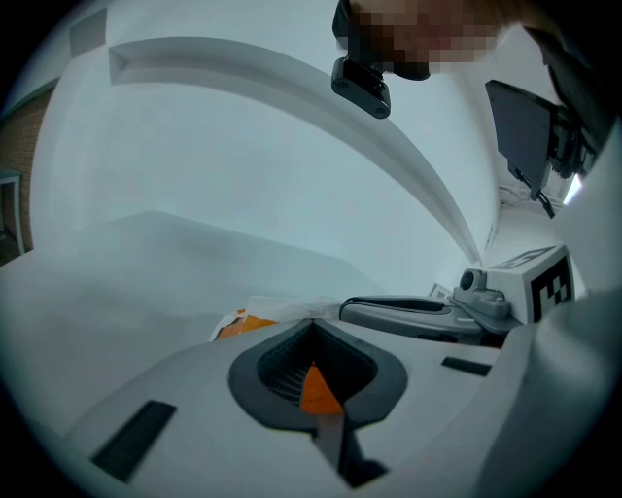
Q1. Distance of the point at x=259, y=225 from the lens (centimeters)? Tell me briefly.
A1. Measured from the camera, the point at x=259, y=225 is 63.9 cm away.

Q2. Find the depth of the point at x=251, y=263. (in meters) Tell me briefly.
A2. Looking through the camera, the point at x=251, y=263 is about 0.522 m away.

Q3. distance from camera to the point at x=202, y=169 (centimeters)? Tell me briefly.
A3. The point at x=202, y=169 is at a depth of 47.8 cm.

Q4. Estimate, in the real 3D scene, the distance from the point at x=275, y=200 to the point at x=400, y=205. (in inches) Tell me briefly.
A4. As the crow flies, the point at x=275, y=200 to the point at x=400, y=205 is 31.7 in.

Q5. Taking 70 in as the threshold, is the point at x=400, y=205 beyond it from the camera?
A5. nope

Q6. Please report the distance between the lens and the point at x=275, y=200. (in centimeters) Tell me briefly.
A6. Seen from the camera, the point at x=275, y=200 lies at a depth of 62.5 cm.

